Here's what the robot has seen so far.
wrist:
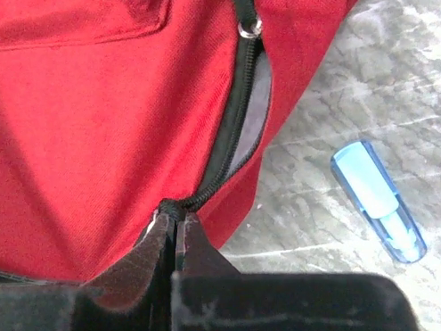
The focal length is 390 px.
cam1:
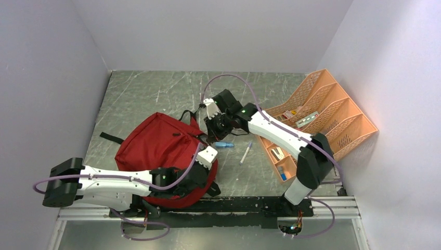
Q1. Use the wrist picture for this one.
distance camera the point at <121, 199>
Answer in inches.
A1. 7.8 inches.

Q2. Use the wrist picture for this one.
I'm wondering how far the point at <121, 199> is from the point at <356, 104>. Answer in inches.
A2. 6.1 inches.

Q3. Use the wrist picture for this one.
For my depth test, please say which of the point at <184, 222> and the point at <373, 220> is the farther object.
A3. The point at <373, 220>.

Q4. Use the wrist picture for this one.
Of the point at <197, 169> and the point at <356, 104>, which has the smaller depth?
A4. The point at <197, 169>.

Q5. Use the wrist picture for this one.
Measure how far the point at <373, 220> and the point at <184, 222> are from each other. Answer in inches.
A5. 6.8 inches.

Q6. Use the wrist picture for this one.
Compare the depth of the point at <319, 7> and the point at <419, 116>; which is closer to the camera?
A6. The point at <319, 7>.

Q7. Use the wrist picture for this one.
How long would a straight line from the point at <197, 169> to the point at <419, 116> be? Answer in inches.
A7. 5.6 inches.

